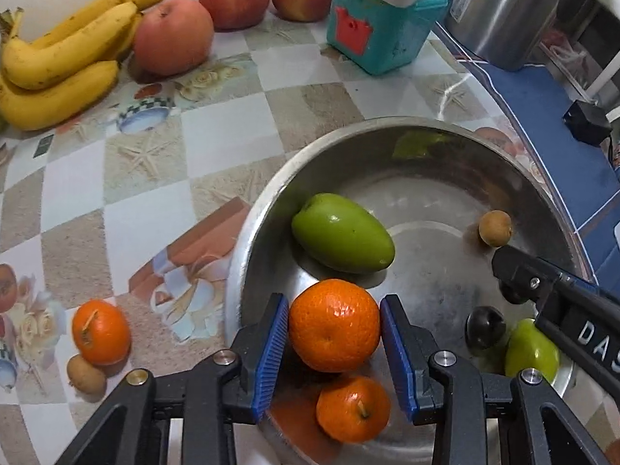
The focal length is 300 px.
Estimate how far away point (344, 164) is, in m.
0.175
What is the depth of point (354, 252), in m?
0.150
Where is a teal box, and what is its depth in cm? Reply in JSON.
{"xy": [382, 27], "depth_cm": 19.2}
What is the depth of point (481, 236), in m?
0.188
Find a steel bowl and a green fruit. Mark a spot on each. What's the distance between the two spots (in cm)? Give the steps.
Steel bowl: pixel (423, 134), depth ~ 18.5 cm
Green fruit: pixel (343, 233), depth ~ 14.8 cm
Gap in the image plane ~ 8.4 cm
Depth gap = 18.5 - 14.8 = 3.7 cm
Straight-line distance = sqrt(gap in the image plane**2 + depth gap**2) = sqrt(8.4**2 + 3.7**2) = 9.2 cm
